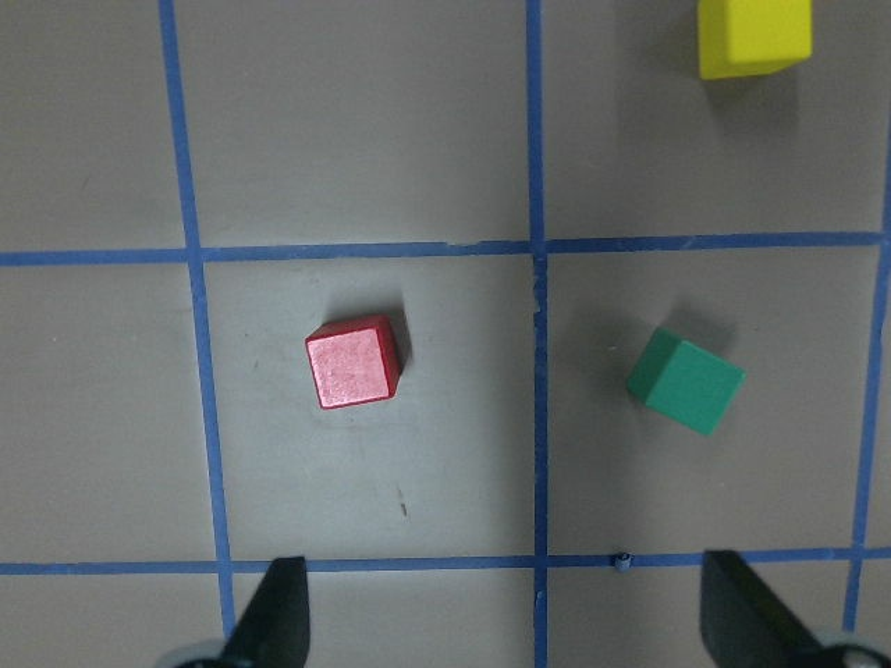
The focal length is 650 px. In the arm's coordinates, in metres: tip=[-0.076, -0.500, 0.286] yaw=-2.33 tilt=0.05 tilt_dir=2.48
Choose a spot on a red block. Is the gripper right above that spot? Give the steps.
Red block: at (354, 361)
Where the gripper would land: (467, 349)
Offset right in the image ≈ -0.074 m
Offset up in the image ≈ 0.002 m
Image right, in the arm's axes = (cos(yaw), sin(yaw)) = (cos(-2.33), sin(-2.33)) = (-0.688, -0.725)
Image up, in the arm's axes = (-sin(yaw), cos(yaw)) = (0.725, -0.688)
Move = offset right × image right + offset up × image up = -0.074 × (-0.688, -0.725) + 0.002 × (0.725, -0.688) = (0.052, 0.052) m
New position = tip + move = (-0.076, -0.500) + (0.052, 0.052) = (-0.024, -0.448) m
Length of the move = √(0.052² + 0.052²) = 0.074 m
Lined up (within 0.02 m)? 0.074 ≥ 0.02, so no
